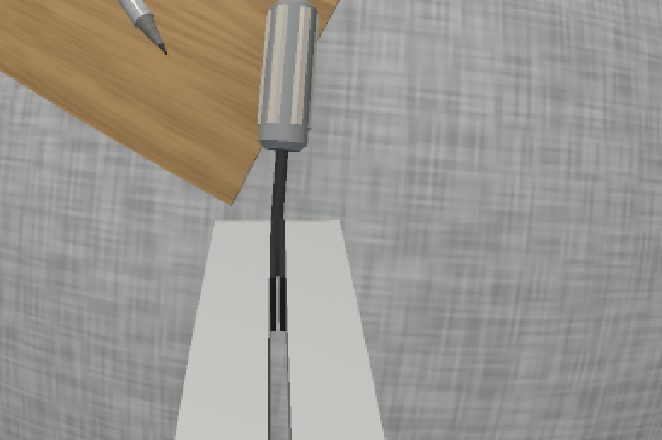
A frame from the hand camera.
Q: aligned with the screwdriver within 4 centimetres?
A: Yep.
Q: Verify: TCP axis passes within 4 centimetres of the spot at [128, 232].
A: Nope.
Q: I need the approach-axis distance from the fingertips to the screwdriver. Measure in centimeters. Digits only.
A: 9.0
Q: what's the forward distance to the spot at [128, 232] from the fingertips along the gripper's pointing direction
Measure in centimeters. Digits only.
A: 8.9
